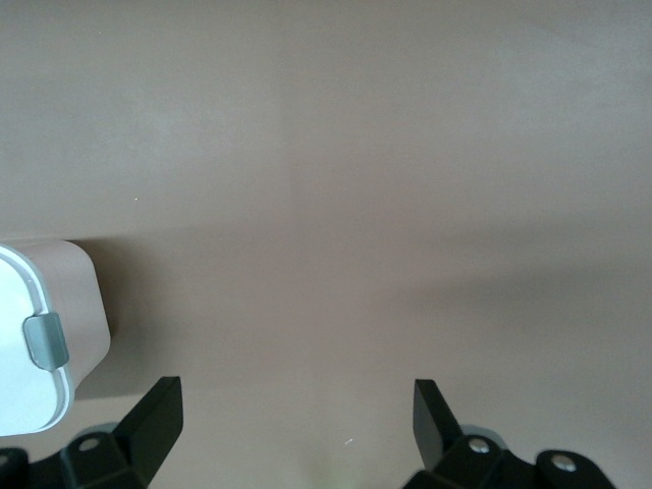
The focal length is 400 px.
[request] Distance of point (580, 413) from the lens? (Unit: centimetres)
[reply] about 61.6cm
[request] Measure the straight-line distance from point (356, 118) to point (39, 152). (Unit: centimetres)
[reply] about 44.6cm
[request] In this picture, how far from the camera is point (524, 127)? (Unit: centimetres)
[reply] about 52.6cm
